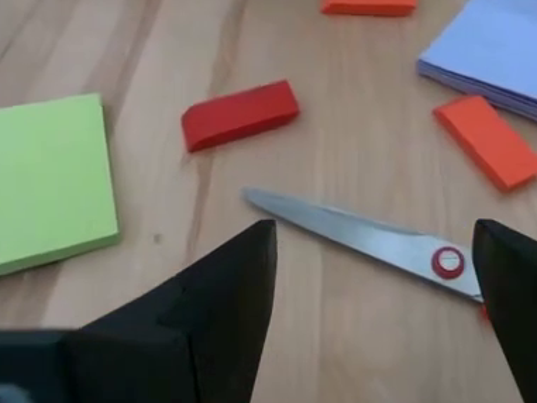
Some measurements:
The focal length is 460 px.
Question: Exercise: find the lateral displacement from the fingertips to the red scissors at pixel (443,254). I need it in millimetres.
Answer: right 28

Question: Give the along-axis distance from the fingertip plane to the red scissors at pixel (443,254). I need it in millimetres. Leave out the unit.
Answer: 38

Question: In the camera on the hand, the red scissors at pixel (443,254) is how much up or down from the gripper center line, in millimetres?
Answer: down 29

